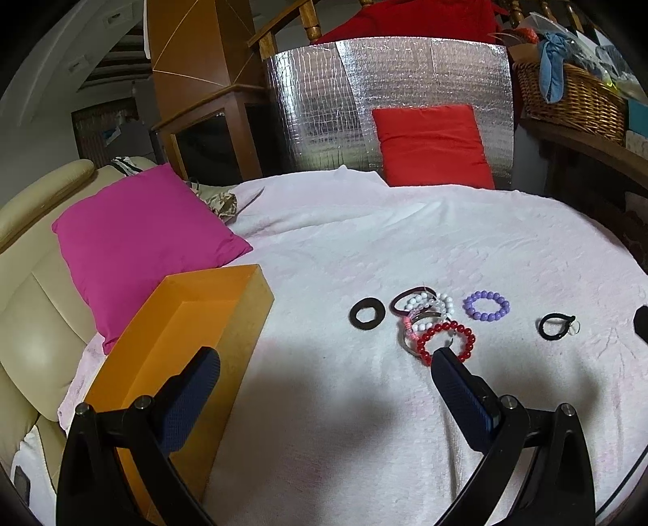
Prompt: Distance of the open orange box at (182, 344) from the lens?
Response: about 31.2 cm

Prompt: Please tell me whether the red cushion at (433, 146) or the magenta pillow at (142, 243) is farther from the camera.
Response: the red cushion

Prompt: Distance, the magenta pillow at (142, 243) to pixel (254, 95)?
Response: about 76.7 cm

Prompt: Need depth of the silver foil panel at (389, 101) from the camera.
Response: about 76.6 cm

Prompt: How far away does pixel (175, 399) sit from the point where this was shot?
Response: about 6.5 cm

